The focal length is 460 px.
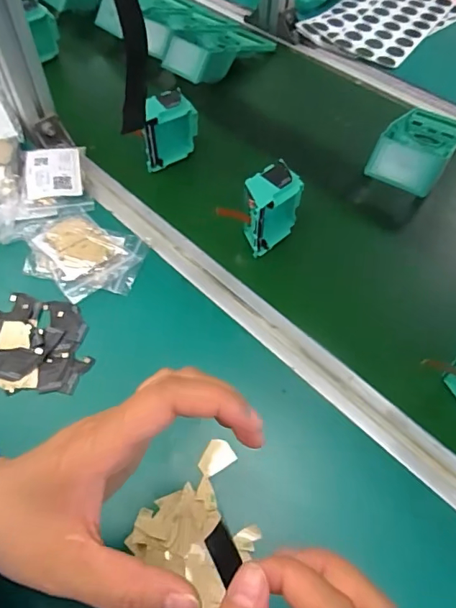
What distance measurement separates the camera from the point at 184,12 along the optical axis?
0.783 m

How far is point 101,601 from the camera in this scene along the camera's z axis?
0.190 metres

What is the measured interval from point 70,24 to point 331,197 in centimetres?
57.2

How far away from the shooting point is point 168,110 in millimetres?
532

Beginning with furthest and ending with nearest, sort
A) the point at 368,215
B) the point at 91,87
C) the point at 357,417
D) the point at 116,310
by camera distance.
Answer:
the point at 91,87, the point at 368,215, the point at 116,310, the point at 357,417

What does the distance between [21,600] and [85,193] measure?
400mm

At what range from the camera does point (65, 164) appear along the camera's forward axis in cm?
54.8

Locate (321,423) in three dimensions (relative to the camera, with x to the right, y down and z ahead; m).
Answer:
(0.079, 0.102, 0.391)

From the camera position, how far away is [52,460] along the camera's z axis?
0.681ft

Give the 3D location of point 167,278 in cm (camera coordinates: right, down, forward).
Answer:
(-6.3, -2.6, 47.6)

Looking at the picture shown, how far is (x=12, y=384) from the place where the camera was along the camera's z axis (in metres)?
0.406

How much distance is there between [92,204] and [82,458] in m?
0.382

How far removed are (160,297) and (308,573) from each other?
0.317 metres

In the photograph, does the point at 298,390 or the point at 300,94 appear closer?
the point at 298,390

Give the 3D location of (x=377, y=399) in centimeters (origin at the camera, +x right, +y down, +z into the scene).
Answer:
(13.1, 8.3, 40.1)

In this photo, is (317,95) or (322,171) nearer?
(322,171)

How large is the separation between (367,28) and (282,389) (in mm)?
683

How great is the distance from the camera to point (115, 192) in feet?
1.797

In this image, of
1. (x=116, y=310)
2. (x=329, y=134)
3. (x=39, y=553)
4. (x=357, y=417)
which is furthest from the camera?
(x=329, y=134)

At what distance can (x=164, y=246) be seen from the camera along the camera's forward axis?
501 millimetres

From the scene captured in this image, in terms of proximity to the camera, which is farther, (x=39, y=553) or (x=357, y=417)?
(x=357, y=417)

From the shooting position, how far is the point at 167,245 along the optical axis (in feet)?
1.646

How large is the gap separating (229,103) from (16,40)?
0.288m
